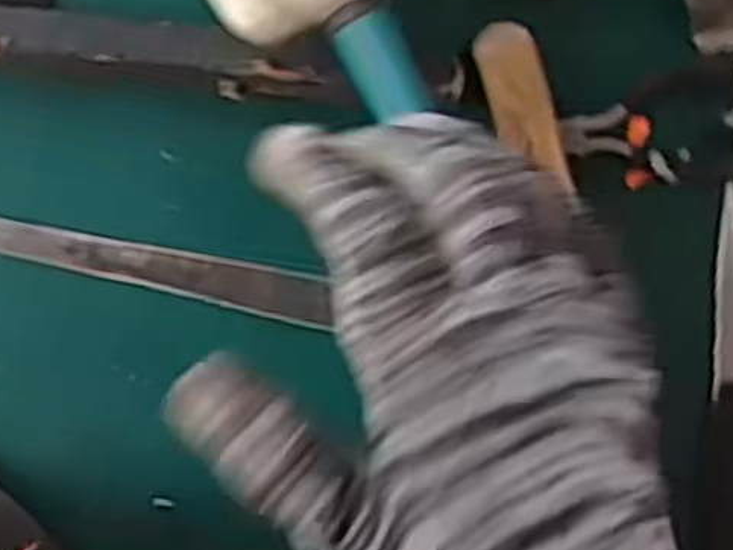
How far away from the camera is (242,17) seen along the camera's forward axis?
395 mm

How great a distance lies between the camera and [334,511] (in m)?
0.275

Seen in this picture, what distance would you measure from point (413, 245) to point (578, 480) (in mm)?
62

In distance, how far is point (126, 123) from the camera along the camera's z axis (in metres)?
0.472

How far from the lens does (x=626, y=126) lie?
0.478 m

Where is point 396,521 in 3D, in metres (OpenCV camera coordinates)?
(0.006, 0.054, 0.271)

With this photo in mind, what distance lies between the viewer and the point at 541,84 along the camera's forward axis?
44.8 centimetres

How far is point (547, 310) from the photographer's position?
10.99 inches

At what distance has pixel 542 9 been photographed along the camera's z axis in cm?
46.3

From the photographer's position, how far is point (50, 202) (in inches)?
18.64

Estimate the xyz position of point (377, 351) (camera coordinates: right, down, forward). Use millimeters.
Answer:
(2, 17, 269)

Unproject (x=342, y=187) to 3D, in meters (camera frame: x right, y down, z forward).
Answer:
(-0.006, -0.021, 0.280)

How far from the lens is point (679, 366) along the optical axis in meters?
0.494
